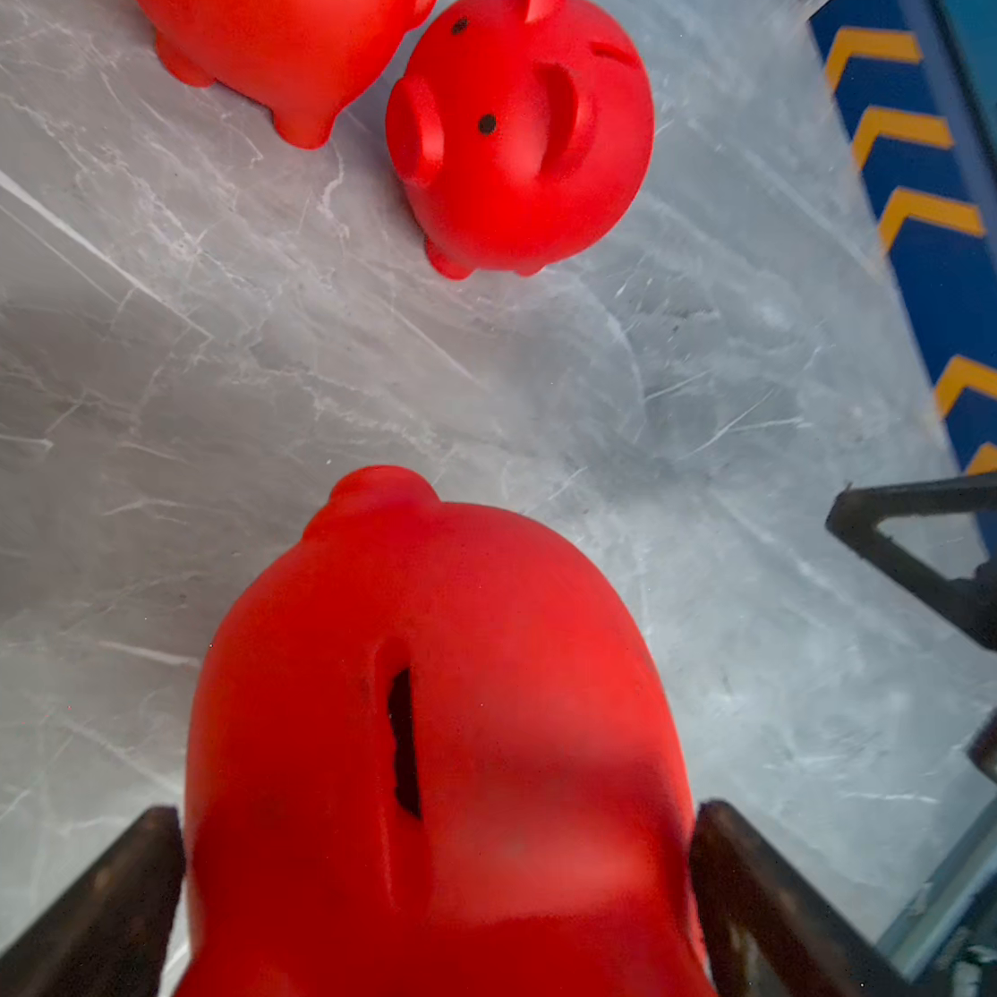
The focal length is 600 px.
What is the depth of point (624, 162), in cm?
24.7
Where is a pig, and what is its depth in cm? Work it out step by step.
Location: (523, 114)
Opposite edges: (394, 167), (646, 73)
Apparent size = sqrt((646 - 394)^2 + (167 - 73)^2) = 269 px
Actual size ≈ 10.9 cm
Distance from the camera = focal length * actual size / apparent size = 600 * 10.9 / 269 = 24.3 cm
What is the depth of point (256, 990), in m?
0.08
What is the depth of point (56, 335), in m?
0.21
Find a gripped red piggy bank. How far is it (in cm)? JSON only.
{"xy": [438, 807], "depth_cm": 8.3}
